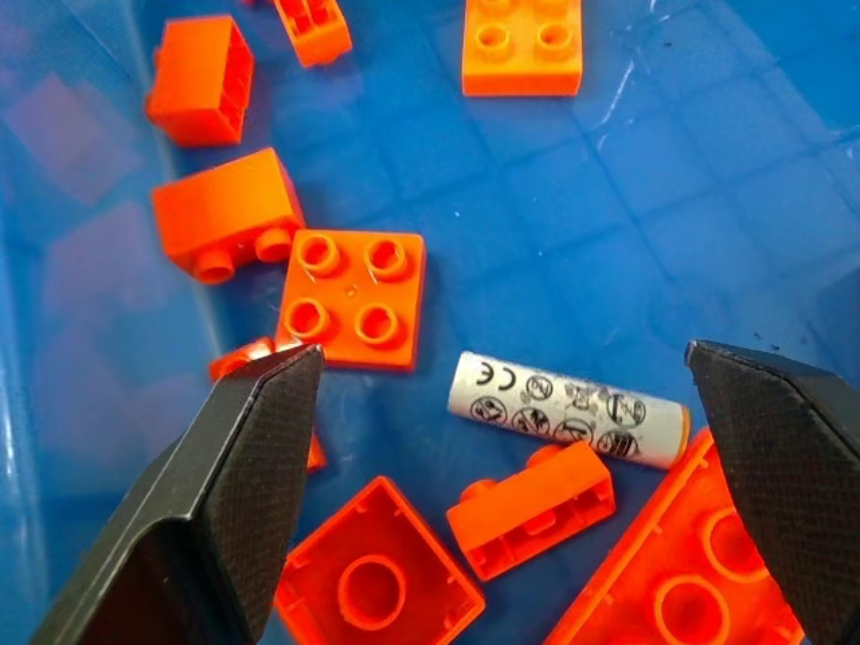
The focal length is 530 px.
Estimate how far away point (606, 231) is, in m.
0.137
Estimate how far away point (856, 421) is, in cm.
6.6
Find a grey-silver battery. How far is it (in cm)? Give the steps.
Pixel: (565, 410)
Edges: (453, 381), (687, 440)
Size in pixels = sqrt((687 - 453)**2 + (440 - 381)**2) = 241 px
Physical size ~ 5.0 cm
Distance from the camera = focal length * physical size / size in pixels = 530 * 5.0 / 241 = 11.0 cm
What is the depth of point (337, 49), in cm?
15.7
